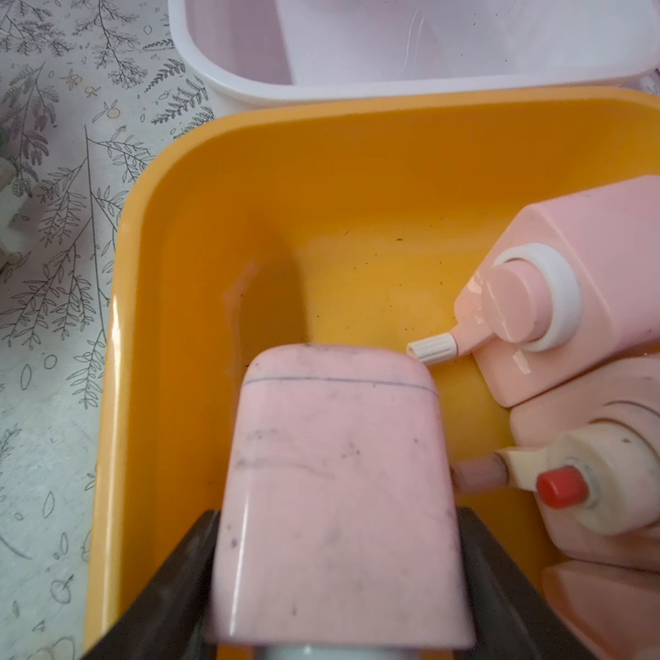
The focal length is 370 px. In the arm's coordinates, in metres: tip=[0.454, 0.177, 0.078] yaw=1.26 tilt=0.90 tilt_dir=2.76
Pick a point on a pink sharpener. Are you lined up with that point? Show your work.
Pink sharpener: pixel (342, 497)
Where the gripper would land if lowered vertically: (330, 534)
Gap right in the picture ≈ 0.002 m
Gap up in the picture ≈ 0.008 m
Picture right, in the arm's axes = (cos(yaw), sin(yaw)) = (cos(1.26), sin(1.26)) = (0.306, 0.952)
Picture up, in the arm's axes = (-sin(yaw), cos(yaw)) = (-0.952, 0.306)
Move = gap right × picture right + gap up × picture up = 0.002 × (0.306, 0.952) + 0.008 × (-0.952, 0.306) = (-0.007, 0.004) m
Target = tip + move = (0.454, 0.177) + (-0.007, 0.004) = (0.447, 0.181) m
Length of the move = √((-0.007)² + 0.004²) = 0.008 m
Lined up (within 0.02 m)? 0.008 < 0.02, so yes
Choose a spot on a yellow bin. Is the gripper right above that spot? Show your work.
Yellow bin: pixel (205, 170)
Where the gripper would land if lowered vertically: (330, 534)
Gap right in the picture ≈ -0.050 m
Gap up in the picture ≈ 0.115 m
Picture right, in the arm's axes = (cos(yaw), sin(yaw)) = (cos(1.26), sin(1.26)) = (0.306, 0.952)
Picture up, in the arm's axes = (-sin(yaw), cos(yaw)) = (-0.952, 0.306)
Move = gap right × picture right + gap up × picture up = -0.050 × (0.306, 0.952) + 0.115 × (-0.952, 0.306) = (-0.125, -0.012) m
Target = tip + move = (0.454, 0.177) + (-0.125, -0.012) = (0.329, 0.165) m
Length of the move = √((-0.125)² + (-0.012)²) = 0.126 m
Lined up (within 0.02 m)? 0.126 ≥ 0.02, so no
